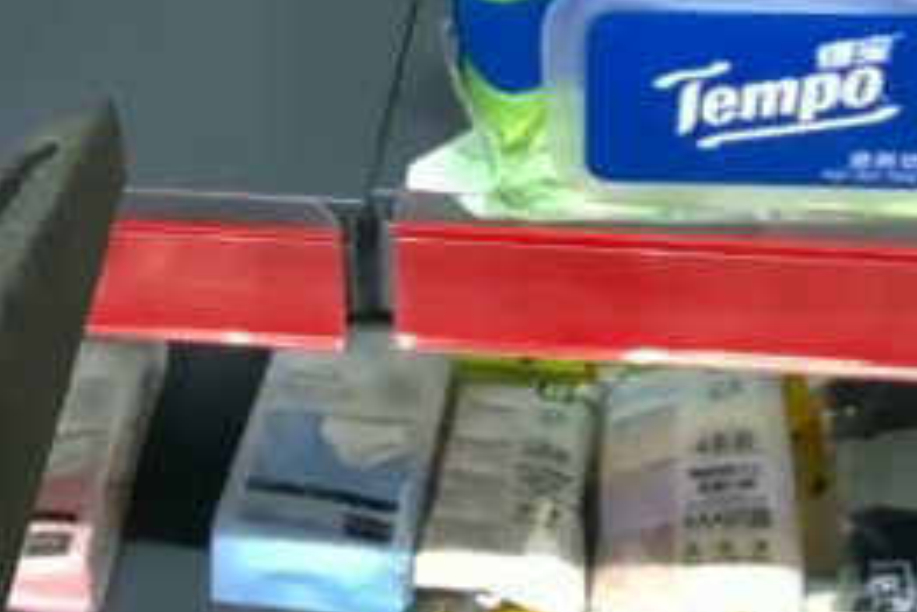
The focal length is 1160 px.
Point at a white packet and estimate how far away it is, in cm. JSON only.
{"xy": [694, 494], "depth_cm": 65.2}
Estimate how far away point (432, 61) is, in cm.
39.0
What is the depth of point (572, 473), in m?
0.694
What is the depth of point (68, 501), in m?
0.689
